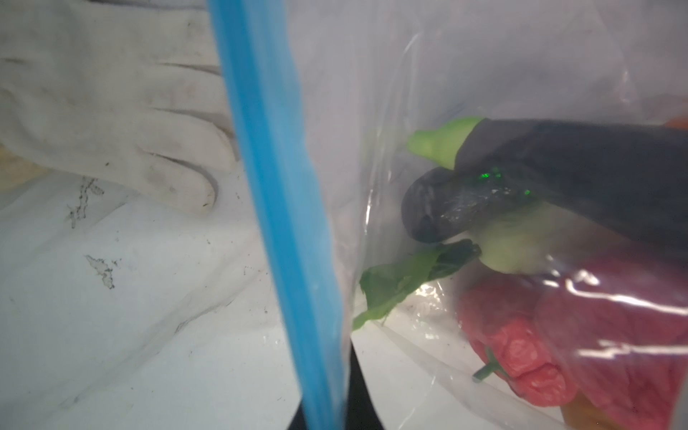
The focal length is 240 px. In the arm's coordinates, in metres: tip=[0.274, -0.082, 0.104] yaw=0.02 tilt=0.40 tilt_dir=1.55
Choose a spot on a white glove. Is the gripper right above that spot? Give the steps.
White glove: at (113, 100)
Spot straight below the gripper: (333, 275)
Gap right in the picture ~ -0.141 m
Gap up in the picture ~ 0.114 m
Picture right, in the arm's axes = (cos(yaw), sin(yaw)) = (cos(0.02), sin(0.02)) = (1.000, 0.020)
Picture up, in the arm's axes = (-sin(yaw), cos(yaw)) = (-0.020, 1.000)
Move = gap right * picture right + gap up * picture up = -0.141 * (1.000, 0.020) + 0.114 * (-0.020, 1.000) = (-0.143, 0.111) m
New position = tip + move = (0.274, -0.082) + (-0.143, 0.111) = (0.131, 0.029) m
Distance to move = sqrt((-0.143)**2 + 0.111**2) = 0.181 m
Lined up (within 0.02 m)? 0.181 >= 0.02, so no
